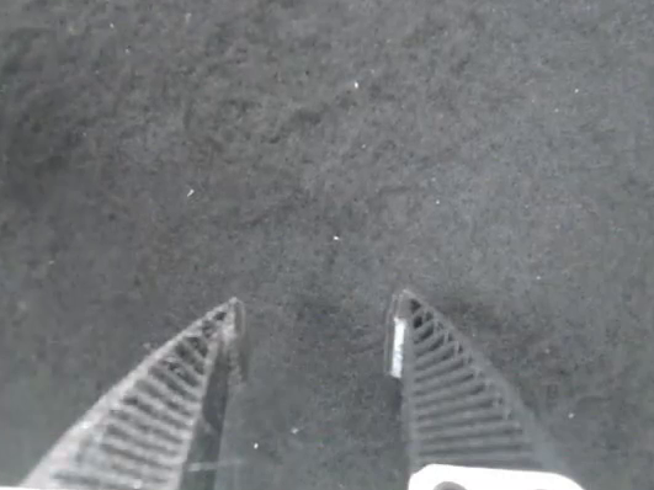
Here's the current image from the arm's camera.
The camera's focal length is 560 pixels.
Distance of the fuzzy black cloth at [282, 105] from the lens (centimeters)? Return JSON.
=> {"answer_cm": 14.6}
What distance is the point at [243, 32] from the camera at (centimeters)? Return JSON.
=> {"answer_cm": 14.7}
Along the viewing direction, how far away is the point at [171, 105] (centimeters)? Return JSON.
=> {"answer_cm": 14.5}
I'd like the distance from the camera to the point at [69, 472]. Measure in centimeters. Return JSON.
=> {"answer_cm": 7.9}
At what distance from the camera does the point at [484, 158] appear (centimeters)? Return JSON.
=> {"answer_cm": 14.7}
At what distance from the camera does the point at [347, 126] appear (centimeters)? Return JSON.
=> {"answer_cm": 14.7}
